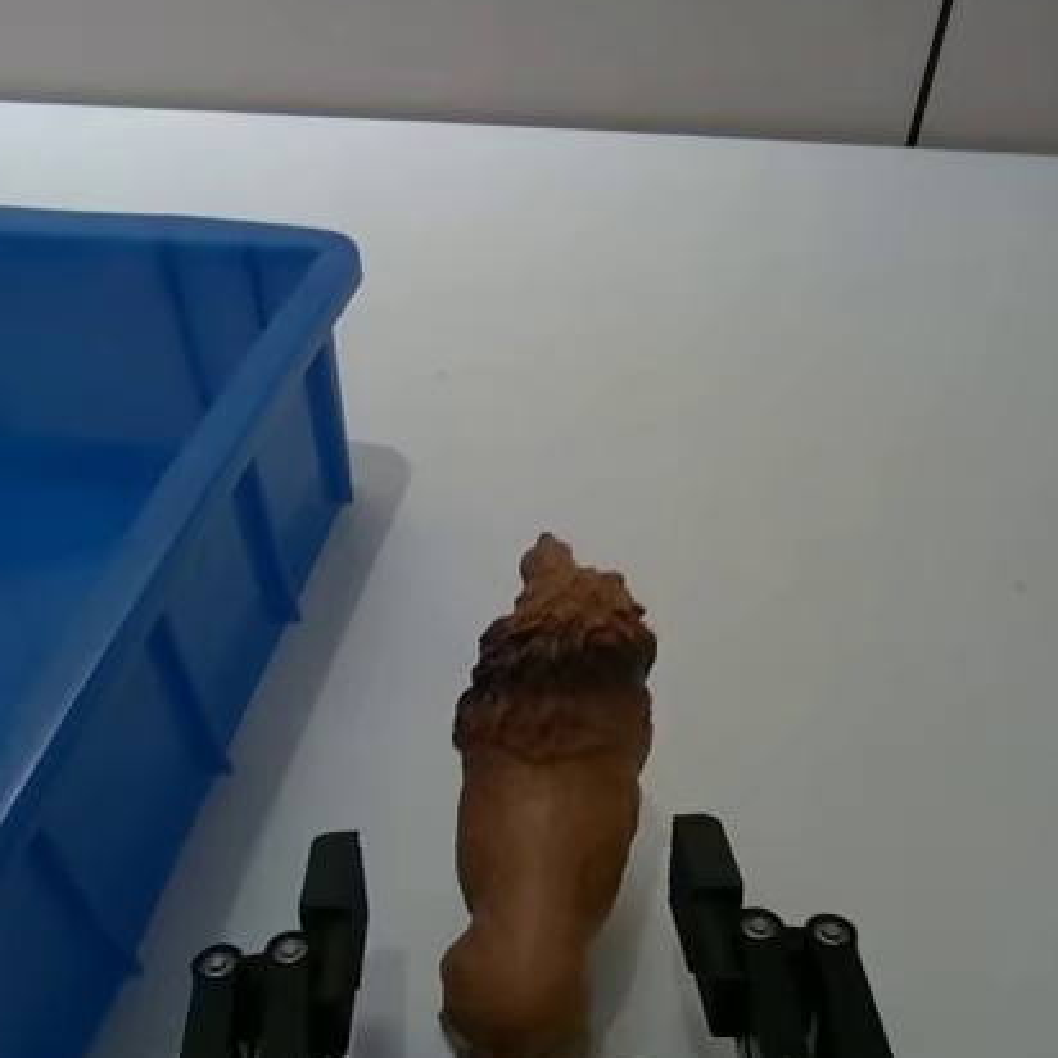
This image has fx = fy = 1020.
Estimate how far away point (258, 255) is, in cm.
25.4
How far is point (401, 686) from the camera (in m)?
0.245
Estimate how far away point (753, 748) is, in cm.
22.9
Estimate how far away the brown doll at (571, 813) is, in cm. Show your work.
Physical size: about 2.8 cm
Edges: (461, 794), (636, 825)
Apparent size = sqrt((636 - 461)^2 + (825 - 794)^2) = 178 px
Depth = focal length * physical size / apparent size = 1020 * 2.8 / 178 = 16.0 cm
